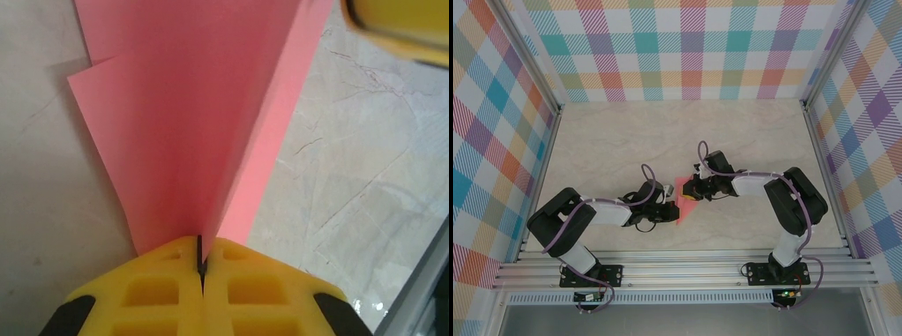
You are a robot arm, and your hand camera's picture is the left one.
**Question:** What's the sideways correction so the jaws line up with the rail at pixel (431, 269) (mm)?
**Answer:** right 180 millimetres

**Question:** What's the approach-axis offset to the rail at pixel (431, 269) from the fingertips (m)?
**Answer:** 0.122 metres

